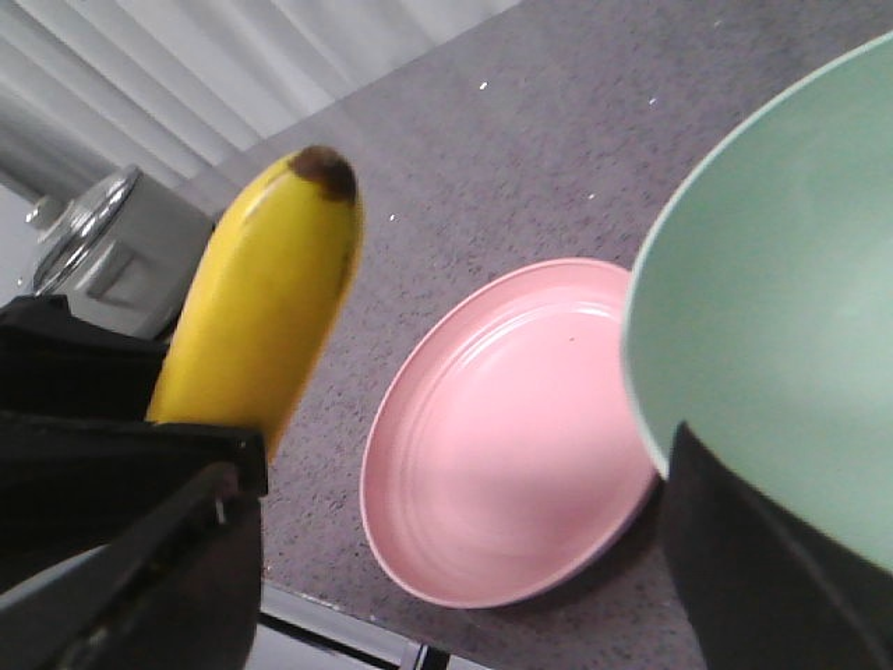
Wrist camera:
1. What depth direction, closer to the camera or farther from it, takes the plate @ (507,466) to the banana @ (276,268)?
(a) closer
(b) farther
(a)
2. For reaching the plate @ (507,466), does the banana @ (276,268) go up or down in the picture?
(a) down
(b) up
(a)
3. Moving the plate @ (507,466) horizontally to reach the banana @ (276,268): right or left?
(a) right
(b) left
(b)
